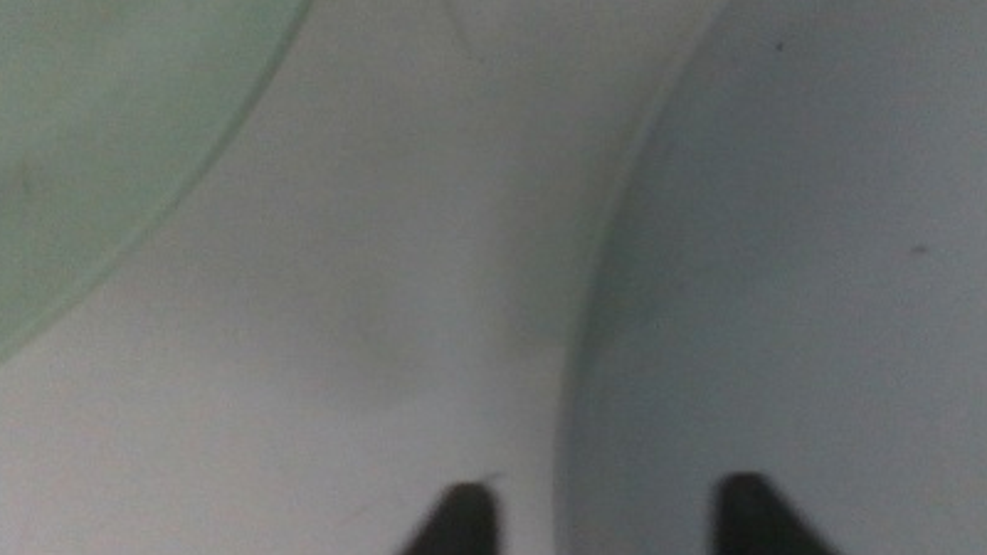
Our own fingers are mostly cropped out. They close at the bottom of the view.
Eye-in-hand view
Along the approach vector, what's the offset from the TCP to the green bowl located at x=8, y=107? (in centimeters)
Approximately 2.6 centimetres
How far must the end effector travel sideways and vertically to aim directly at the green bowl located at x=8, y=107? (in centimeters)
Left by 6.9 centimetres, then up by 4.2 centimetres
